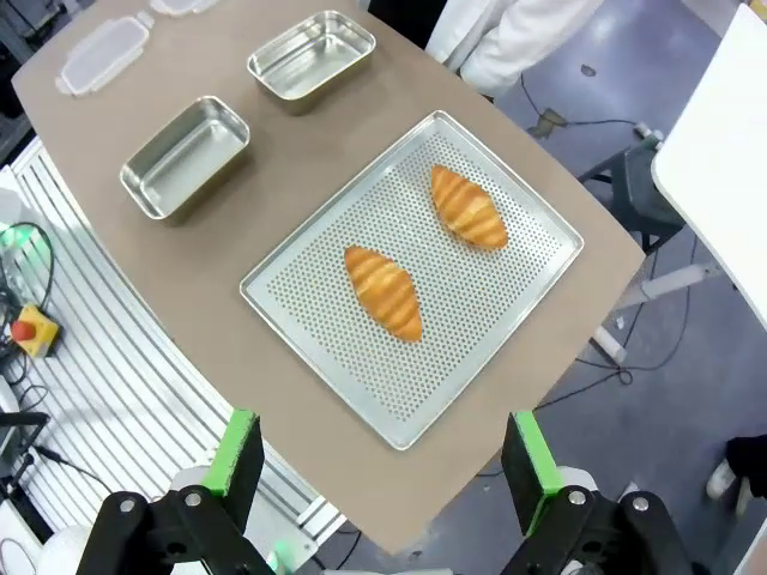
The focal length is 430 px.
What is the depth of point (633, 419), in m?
1.451
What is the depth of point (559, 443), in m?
1.413
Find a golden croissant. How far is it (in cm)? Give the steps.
Location: (385, 290)
Endpoints: (369, 249), (403, 339)
Apparent size = sqrt((403 - 369)^2 + (339 - 249)^2) = 96 px
True size: about 12.2 cm
Distance = focal length * true size / apparent size = 430 * 12.2 / 96 = 54.6 cm
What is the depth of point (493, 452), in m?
0.547
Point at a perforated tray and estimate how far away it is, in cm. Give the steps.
Location: (477, 294)
Endpoints: (337, 193), (495, 351)
Apparent size = sqrt((495 - 337)^2 + (351 - 193)^2) = 223 px
True size: about 31.0 cm
Distance = focal length * true size / apparent size = 430 * 31.0 / 223 = 59.8 cm
